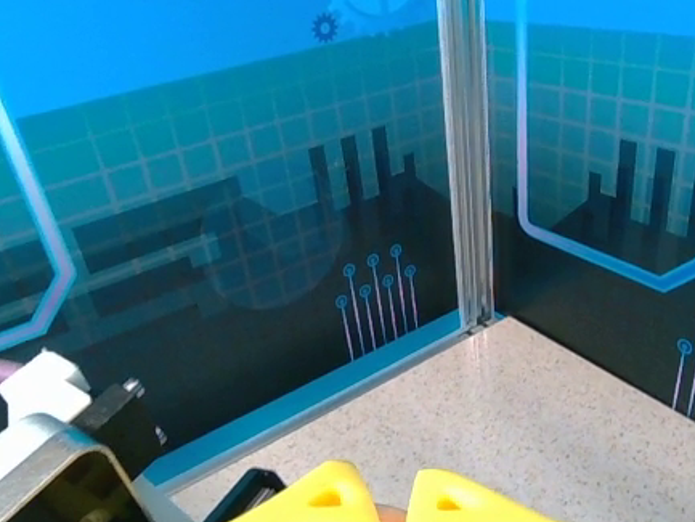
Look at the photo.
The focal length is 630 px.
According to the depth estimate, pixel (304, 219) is 29.8 inches from the camera.
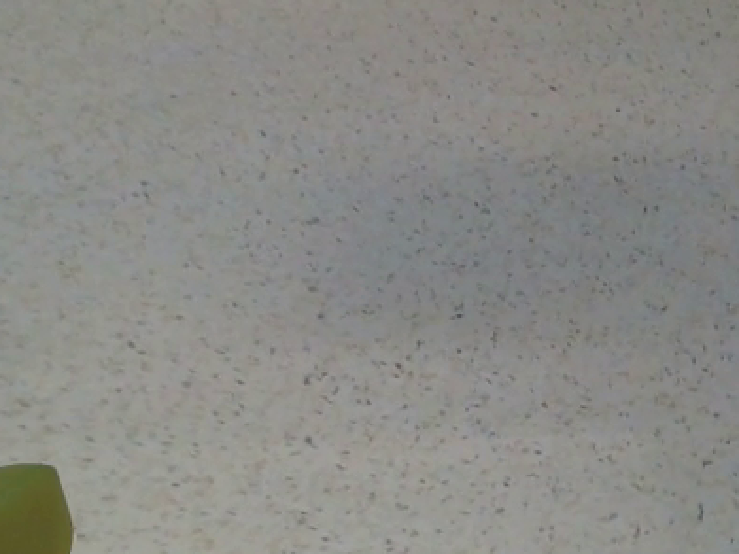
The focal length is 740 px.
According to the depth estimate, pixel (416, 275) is 16.4 inches from the camera.
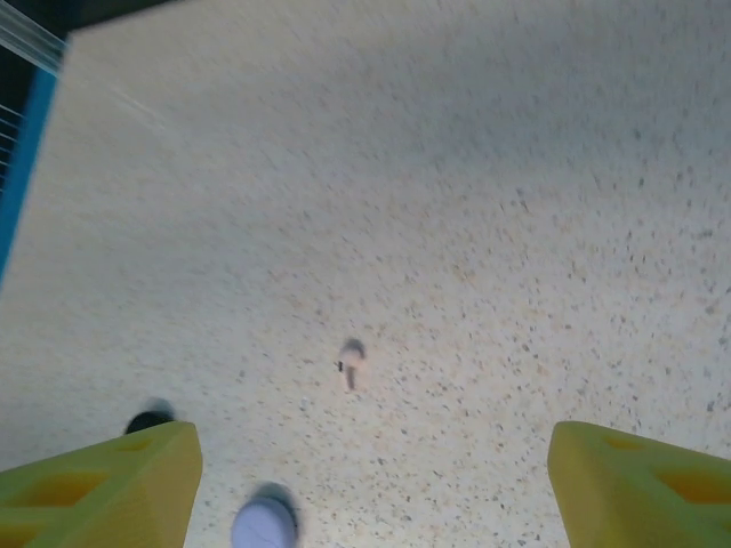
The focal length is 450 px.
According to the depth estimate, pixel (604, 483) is 2.8 inches from the camera.
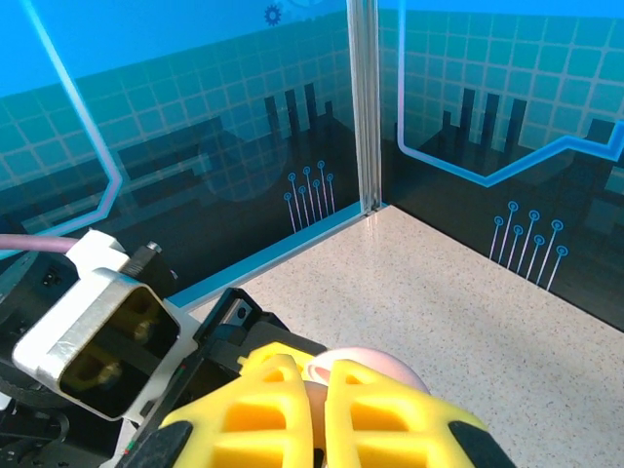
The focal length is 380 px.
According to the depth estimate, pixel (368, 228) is 33.0 inches from the camera.
